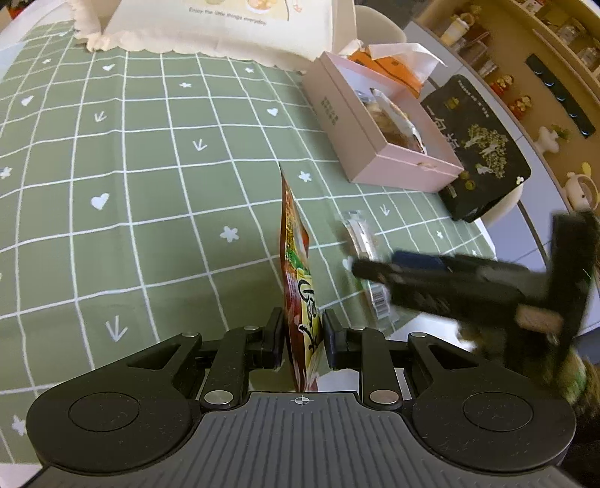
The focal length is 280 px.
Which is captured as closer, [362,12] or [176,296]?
[176,296]

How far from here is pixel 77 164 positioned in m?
0.168

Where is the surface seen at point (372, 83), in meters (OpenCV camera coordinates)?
(0.120, -0.283, 0.408)

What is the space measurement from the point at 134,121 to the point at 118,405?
256 mm

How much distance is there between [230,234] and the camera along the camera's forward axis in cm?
21.3

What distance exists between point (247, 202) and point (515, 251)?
46.36 inches

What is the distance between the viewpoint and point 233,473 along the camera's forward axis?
0.037 meters

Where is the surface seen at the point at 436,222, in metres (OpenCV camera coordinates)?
(0.197, -0.040, 0.377)

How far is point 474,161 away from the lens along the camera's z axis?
38.1cm

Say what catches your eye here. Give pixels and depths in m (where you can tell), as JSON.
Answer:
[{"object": "bench", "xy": [150, 188], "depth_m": 0.197}, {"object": "red packet", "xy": [298, 278]}]

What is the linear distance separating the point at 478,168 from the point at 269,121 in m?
0.333

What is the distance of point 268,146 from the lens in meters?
0.278

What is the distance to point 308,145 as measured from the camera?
1.020ft

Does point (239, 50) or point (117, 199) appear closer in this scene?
point (117, 199)

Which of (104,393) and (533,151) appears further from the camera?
(533,151)

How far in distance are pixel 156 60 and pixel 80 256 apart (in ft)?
0.904

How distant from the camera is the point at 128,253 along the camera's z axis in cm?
16.7

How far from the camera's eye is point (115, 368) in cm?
6.3
